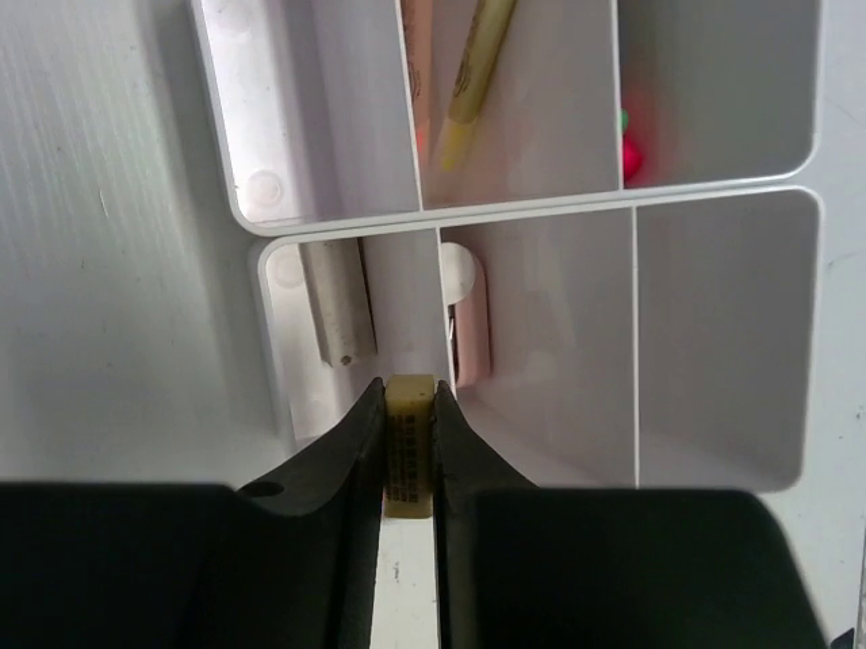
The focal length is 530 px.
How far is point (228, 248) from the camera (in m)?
0.213
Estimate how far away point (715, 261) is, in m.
0.175
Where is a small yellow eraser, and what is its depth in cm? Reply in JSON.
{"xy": [409, 438], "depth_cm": 12.4}
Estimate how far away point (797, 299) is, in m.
0.154
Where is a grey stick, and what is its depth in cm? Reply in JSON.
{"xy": [340, 304], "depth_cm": 22.9}
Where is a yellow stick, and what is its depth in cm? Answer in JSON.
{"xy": [474, 69], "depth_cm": 18.3}
